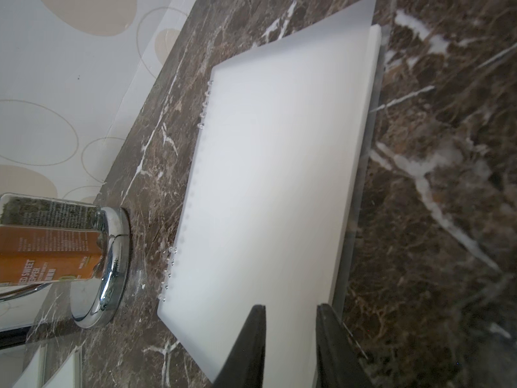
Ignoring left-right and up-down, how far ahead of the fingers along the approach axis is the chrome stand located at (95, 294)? 11.5 centimetres.
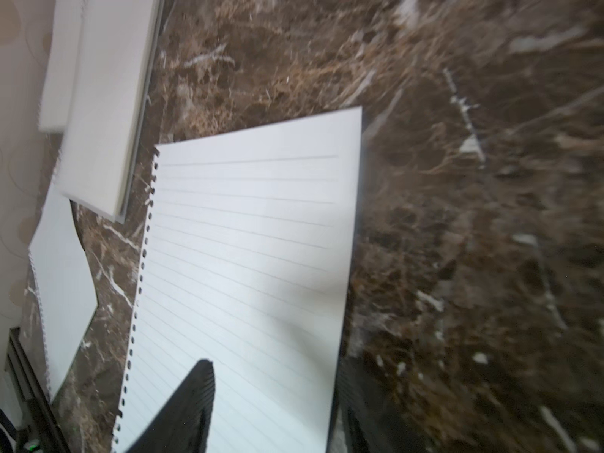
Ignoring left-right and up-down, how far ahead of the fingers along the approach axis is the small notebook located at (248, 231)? 6.1 centimetres.
